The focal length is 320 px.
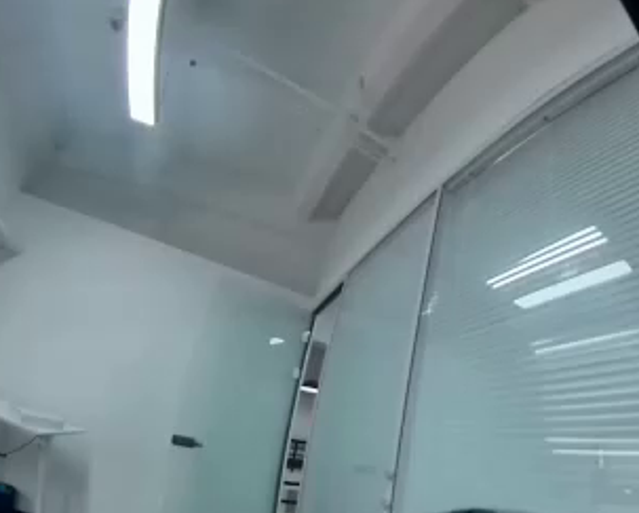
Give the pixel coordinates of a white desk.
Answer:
(11, 412)

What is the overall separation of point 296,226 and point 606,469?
331.6 centimetres

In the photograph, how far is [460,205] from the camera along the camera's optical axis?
117.4 centimetres

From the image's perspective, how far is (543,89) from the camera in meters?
0.935

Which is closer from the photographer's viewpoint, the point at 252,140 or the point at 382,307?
the point at 382,307

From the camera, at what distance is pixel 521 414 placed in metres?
0.499

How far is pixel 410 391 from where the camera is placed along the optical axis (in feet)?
3.037

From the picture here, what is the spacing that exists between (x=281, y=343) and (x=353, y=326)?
1.205 m

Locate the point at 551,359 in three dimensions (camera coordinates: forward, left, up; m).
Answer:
(0.498, -0.456, -0.190)

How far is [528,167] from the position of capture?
2.917 ft

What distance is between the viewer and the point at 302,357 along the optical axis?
2769mm

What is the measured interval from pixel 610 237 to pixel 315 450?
1691 millimetres

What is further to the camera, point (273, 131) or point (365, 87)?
point (273, 131)

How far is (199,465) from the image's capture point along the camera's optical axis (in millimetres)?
2131

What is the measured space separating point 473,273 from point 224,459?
2302mm

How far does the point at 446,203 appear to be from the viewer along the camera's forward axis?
1299 mm

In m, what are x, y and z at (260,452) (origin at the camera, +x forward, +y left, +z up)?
(2.312, 0.563, -1.472)

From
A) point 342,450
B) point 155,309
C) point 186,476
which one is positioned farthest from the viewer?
point 155,309
